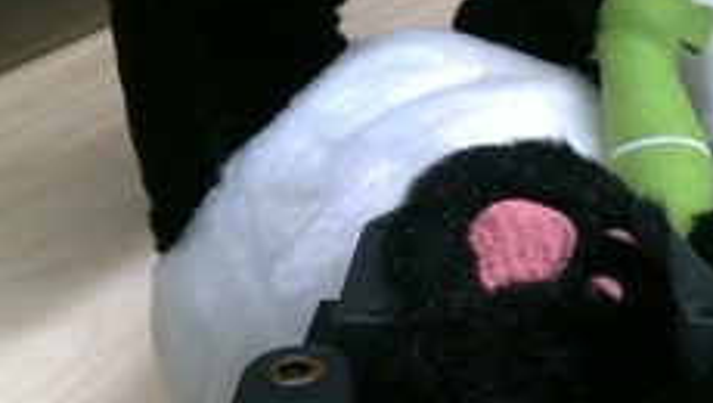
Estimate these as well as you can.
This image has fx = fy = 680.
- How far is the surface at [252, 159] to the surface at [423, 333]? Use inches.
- Best guess: 2.4 inches.
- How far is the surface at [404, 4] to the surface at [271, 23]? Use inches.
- Best guess: 8.1 inches.
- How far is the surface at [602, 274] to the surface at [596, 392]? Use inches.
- Best guess: 0.5 inches.
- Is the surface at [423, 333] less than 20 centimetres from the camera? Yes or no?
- yes
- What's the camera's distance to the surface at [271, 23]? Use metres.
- The surface at [271, 23] sits about 0.123 metres away.
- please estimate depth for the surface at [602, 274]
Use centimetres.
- I'd estimate 7.3 centimetres.
